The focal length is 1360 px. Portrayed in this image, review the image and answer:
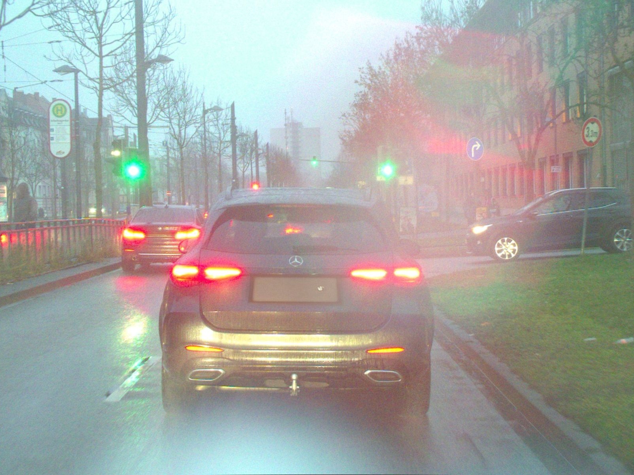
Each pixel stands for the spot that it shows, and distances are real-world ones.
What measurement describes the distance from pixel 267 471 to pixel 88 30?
31.0m

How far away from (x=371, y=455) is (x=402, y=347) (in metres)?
0.70

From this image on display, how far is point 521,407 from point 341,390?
111 cm

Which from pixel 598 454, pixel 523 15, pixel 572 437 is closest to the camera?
pixel 598 454

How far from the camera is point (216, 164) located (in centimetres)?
837

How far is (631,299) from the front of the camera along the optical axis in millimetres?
17227

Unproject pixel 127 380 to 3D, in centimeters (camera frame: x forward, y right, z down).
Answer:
(831, -116, 87)

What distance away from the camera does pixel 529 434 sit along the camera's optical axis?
325 inches

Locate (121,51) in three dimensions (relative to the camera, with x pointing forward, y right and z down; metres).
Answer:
(37.80, -5.43, -5.15)

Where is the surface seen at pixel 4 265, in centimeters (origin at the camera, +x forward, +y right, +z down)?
(2224, -512, 45)

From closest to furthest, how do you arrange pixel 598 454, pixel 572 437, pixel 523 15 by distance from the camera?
pixel 598 454, pixel 572 437, pixel 523 15

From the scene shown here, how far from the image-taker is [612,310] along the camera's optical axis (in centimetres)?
1533

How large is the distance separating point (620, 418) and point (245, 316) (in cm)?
241

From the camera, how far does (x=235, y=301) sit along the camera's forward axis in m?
8.40

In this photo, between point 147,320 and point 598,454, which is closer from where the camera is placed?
point 598,454

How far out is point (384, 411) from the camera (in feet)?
27.4

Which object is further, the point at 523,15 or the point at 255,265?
the point at 523,15

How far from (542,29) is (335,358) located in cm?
3083

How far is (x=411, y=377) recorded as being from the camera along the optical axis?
8.33 meters

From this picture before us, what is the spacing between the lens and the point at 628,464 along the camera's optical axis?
7.27 metres

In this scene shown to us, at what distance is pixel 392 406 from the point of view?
834 cm

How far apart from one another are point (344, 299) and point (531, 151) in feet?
89.6
